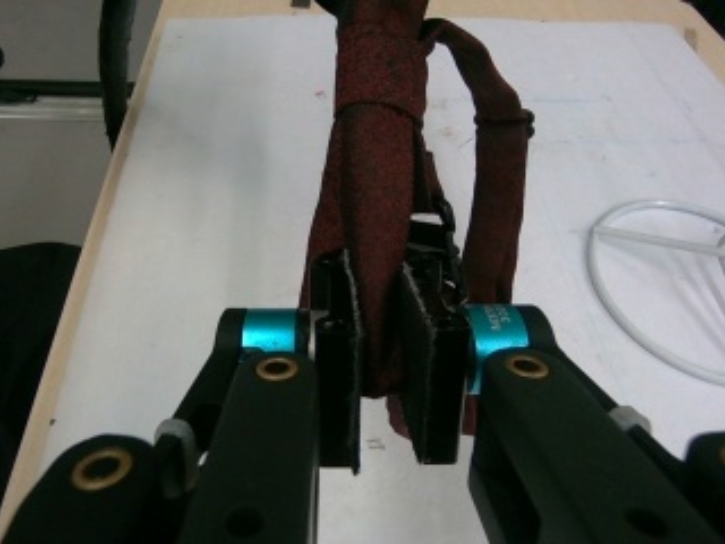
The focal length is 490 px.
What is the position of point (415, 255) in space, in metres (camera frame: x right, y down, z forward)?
(0.010, -0.003, 0.099)

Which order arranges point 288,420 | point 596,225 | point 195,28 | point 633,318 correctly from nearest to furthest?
point 288,420, point 633,318, point 596,225, point 195,28

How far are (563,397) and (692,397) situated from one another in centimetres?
26.9

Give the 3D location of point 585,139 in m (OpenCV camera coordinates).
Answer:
(0.175, -0.105, 0.405)

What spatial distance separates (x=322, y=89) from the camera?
1.358 feet

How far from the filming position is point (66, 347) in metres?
0.26

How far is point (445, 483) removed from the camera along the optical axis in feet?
0.78

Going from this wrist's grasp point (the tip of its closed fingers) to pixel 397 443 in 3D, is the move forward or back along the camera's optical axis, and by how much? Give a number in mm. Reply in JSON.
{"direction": "forward", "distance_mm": 135}

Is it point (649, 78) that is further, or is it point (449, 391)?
point (649, 78)

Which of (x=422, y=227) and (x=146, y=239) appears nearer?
(x=422, y=227)

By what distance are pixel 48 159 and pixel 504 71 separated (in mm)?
1216

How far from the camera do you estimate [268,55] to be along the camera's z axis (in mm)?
438

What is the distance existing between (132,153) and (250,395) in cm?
34.4

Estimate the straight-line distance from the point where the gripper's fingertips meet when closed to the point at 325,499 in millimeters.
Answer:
152

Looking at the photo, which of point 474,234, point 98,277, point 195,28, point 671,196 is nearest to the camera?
point 474,234

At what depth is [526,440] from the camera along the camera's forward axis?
0.06m

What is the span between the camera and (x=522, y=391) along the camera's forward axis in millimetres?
65

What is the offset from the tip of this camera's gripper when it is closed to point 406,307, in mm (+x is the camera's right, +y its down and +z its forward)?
(9, 0, -23)

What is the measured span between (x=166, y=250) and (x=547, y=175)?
27.5 cm

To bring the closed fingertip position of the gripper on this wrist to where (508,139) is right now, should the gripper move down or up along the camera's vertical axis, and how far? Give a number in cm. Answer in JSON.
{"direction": "up", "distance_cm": 3.8}

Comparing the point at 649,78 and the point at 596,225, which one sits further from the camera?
the point at 649,78

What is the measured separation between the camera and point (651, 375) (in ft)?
0.94

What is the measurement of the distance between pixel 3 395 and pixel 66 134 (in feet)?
3.75

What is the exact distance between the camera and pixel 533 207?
0.35 m

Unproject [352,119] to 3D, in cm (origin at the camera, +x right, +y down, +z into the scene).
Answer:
(-0.2, -2.8, 9.0)

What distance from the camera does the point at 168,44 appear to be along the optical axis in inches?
17.23

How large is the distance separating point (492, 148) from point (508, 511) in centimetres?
8.3
